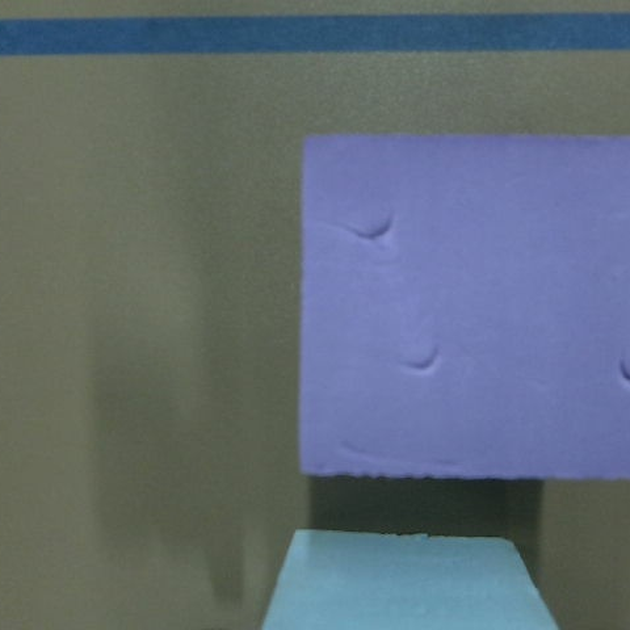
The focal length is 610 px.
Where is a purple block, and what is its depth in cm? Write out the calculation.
Pixel: (477, 331)
Endpoints: (474, 137), (474, 477)
Span in the image = 477 - 137 = 340 px
True span ~ 5.9 cm
Depth = focal length * true span / span in the image = 610 * 5.9 / 340 = 10.6 cm
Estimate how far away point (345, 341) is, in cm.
10.6
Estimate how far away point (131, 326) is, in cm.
16.7
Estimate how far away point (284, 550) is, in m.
0.17
